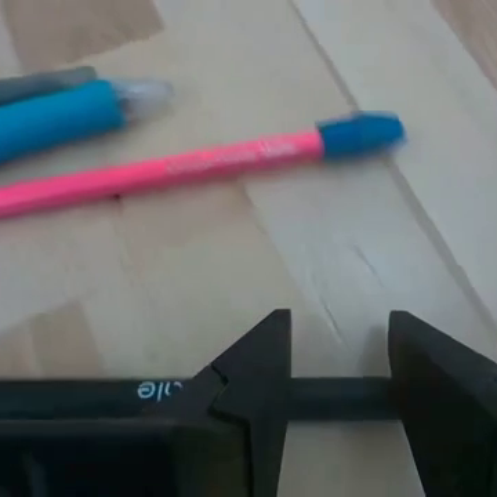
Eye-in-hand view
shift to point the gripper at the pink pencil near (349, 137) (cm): 0.2 right; 4.3 up
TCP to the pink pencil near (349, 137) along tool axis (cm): 2.0
